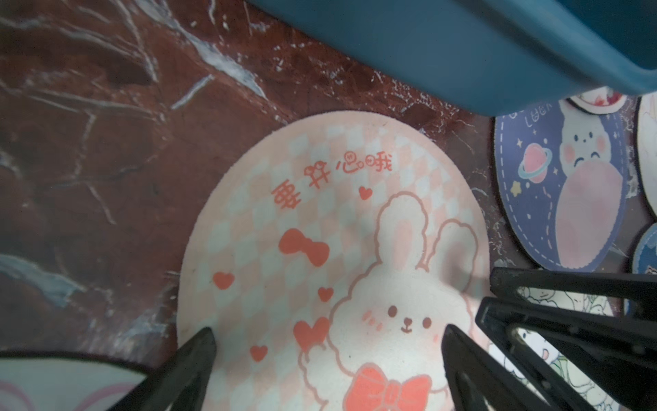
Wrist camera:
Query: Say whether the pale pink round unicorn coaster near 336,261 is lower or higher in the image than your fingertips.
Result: Higher
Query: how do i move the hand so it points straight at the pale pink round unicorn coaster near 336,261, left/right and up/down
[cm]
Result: Right by 0.4 centimeters / up by 1.0 centimeters
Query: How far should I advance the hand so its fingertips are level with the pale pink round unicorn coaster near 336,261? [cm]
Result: 3.0 centimeters
